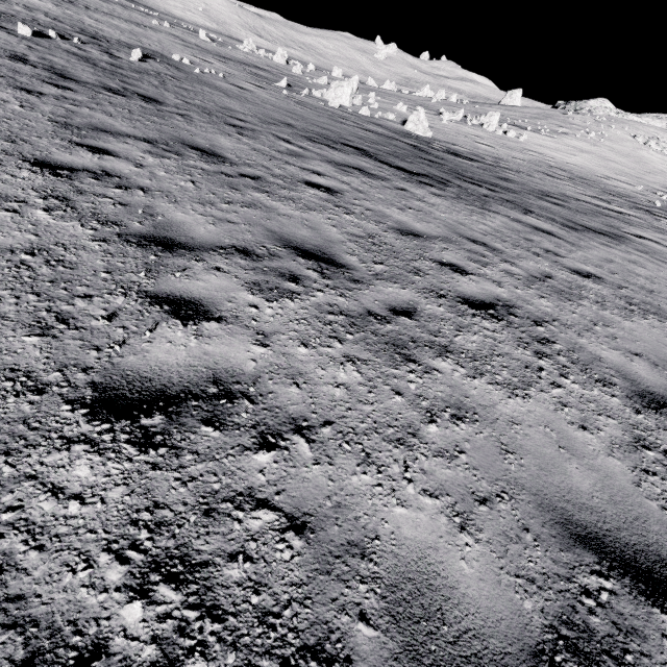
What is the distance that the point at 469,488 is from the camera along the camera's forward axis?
227 centimetres

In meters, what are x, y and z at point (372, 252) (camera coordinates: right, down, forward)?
(0.58, -1.19, 4.91)

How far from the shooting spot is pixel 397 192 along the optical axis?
8156 millimetres

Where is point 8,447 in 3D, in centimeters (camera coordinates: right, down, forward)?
(-167, 59, 171)

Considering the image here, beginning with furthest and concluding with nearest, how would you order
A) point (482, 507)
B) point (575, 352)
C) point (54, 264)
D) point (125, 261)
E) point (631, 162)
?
point (631, 162) → point (575, 352) → point (125, 261) → point (54, 264) → point (482, 507)

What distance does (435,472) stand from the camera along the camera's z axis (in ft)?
7.52

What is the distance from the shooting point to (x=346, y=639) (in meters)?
1.49

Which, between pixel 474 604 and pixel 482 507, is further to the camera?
pixel 482 507

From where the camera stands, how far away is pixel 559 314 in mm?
5031

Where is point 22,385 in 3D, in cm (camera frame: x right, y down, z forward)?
(-185, 31, 199)

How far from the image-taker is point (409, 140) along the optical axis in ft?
56.8

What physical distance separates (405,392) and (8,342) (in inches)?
112

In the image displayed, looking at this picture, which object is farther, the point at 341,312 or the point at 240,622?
the point at 341,312

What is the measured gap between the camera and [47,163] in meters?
4.31

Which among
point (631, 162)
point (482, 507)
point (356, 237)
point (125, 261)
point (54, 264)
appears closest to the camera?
point (482, 507)

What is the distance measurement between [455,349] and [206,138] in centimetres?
709

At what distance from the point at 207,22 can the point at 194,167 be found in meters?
81.8

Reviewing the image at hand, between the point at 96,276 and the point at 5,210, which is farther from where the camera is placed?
the point at 5,210

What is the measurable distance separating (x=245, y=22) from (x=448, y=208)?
296 feet

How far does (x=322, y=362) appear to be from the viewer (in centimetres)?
283

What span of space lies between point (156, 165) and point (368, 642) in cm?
628

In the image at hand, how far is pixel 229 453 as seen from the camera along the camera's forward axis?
2002 millimetres

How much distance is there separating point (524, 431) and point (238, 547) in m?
2.43
